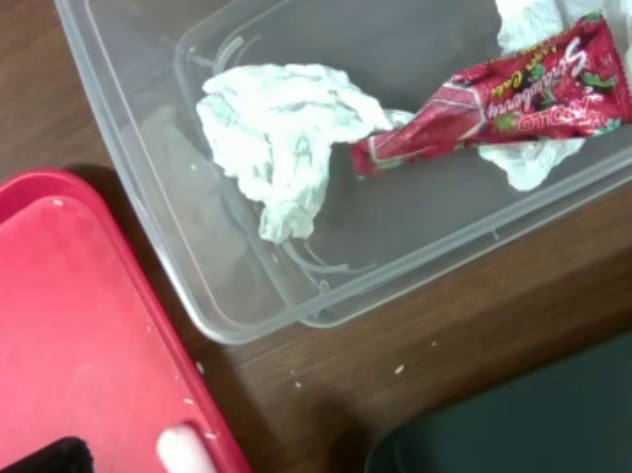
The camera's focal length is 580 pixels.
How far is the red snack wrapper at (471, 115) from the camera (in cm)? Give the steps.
True size ≈ 13.3 cm
Endpoints: (353, 155), (622, 66)
Size in pixels = √((622 − 353)² + (155 − 66)²) = 283 px
Distance = focal length × true size ÷ size in pixels = 580 × 13.3 ÷ 283 = 27.3 cm
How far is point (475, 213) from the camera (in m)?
0.305
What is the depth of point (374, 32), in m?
0.317
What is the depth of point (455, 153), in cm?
30.7
